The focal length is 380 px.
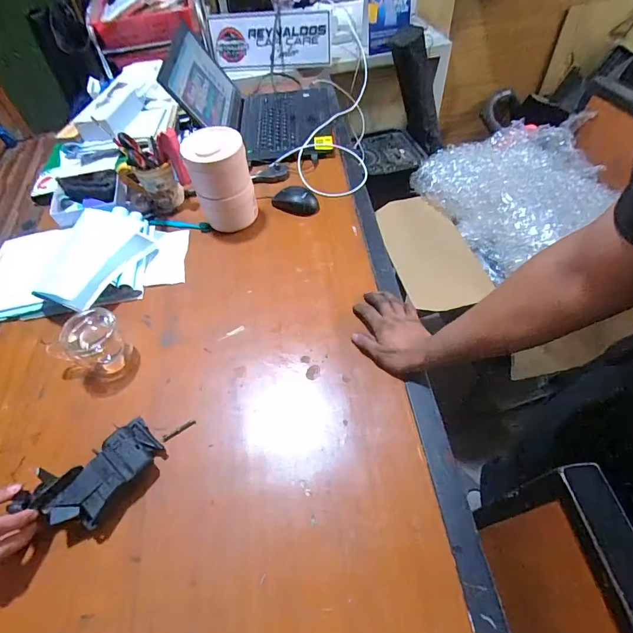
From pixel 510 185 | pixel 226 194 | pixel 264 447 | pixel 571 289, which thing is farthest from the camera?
pixel 510 185

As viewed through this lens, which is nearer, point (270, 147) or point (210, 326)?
point (210, 326)

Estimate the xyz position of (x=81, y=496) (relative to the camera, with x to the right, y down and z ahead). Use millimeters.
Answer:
(-302, 231, 489)

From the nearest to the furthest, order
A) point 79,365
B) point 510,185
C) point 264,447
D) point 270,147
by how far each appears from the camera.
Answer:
point 264,447, point 79,365, point 510,185, point 270,147

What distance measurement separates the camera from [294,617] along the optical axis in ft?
1.41

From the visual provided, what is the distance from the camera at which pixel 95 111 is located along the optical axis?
1.05 m

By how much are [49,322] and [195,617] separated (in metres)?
0.57

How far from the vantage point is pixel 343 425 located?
1.830 feet

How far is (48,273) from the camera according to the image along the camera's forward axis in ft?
2.52

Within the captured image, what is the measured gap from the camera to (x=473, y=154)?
977 mm

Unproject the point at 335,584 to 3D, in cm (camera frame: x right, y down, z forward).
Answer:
(2.2, 31.3, 44.5)

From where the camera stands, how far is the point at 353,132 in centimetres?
133.3

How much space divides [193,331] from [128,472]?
0.839 feet

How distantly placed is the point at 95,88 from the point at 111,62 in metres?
0.20

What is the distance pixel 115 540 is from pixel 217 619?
6.70 inches

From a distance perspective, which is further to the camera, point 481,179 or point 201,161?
point 481,179

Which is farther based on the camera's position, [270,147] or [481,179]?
[270,147]

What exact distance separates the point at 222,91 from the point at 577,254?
1062mm

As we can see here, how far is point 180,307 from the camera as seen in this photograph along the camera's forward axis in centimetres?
71.4

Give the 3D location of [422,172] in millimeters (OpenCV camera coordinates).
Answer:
(280, -378, 1004)

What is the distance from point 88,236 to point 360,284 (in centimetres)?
58.3

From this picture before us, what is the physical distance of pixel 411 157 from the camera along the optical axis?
143.9cm

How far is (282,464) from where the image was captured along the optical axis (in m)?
0.53
